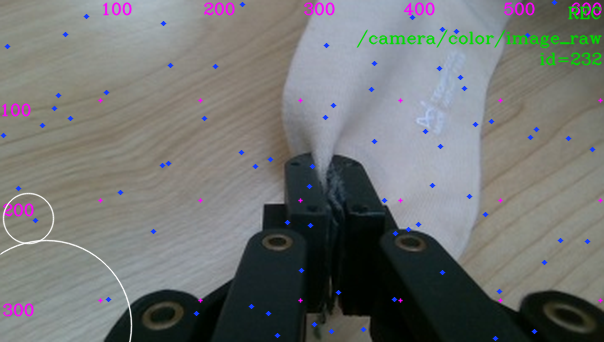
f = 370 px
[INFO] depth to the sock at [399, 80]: 13.5cm.
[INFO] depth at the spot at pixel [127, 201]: 11.1cm.
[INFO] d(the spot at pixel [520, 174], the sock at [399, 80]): 5.9cm.
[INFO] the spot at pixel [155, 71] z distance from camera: 13.3cm.
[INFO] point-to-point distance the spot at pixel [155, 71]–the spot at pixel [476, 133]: 12.4cm.
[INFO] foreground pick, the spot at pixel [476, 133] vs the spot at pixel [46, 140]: The spot at pixel [46, 140].
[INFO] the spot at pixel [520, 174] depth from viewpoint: 14.1cm.
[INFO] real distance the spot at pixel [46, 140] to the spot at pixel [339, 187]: 9.7cm.
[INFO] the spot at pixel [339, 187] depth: 8.9cm.
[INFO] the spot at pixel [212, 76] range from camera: 13.6cm.
